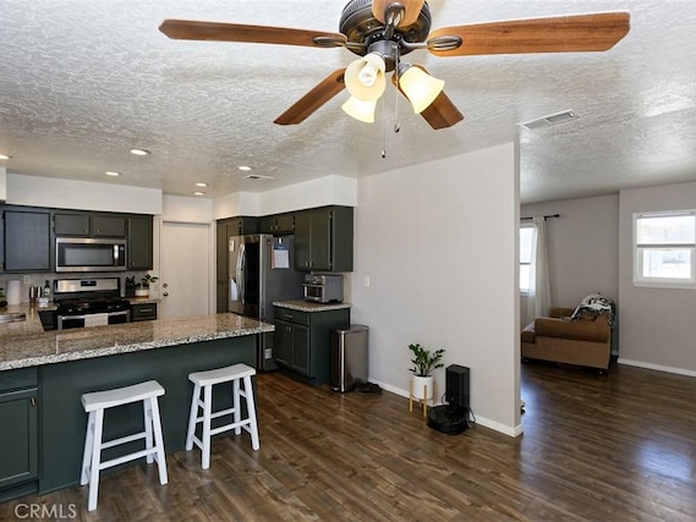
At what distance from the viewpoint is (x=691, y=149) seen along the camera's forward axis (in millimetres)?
3514

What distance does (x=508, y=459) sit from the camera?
2.87 m

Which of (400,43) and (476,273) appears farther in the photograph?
(476,273)

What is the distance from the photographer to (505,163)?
3.28m

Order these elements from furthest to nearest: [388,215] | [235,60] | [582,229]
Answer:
[582,229], [388,215], [235,60]

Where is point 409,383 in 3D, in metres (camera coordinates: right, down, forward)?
(0.65, 1.30, 4.10)

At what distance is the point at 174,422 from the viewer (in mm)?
2883

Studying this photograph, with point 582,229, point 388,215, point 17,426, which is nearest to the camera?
point 17,426

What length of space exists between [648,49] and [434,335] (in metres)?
2.74

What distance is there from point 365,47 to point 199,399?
2.73 meters

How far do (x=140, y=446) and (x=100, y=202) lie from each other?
343cm

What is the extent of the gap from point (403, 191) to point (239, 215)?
260cm

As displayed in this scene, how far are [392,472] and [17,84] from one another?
3.29 meters

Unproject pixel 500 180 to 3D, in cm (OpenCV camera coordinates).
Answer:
(131, -69, 332)

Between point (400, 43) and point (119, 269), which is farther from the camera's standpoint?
point (119, 269)

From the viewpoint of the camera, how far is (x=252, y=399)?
9.63ft

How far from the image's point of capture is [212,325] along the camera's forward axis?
3077 millimetres

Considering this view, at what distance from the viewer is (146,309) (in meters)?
5.02

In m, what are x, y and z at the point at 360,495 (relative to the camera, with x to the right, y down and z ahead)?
(0.07, 1.47, 2.40)

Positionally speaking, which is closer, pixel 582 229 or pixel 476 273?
pixel 476 273

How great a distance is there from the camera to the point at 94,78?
80.1 inches

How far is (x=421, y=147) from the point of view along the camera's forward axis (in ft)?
11.1

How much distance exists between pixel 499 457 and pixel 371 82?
2840 mm
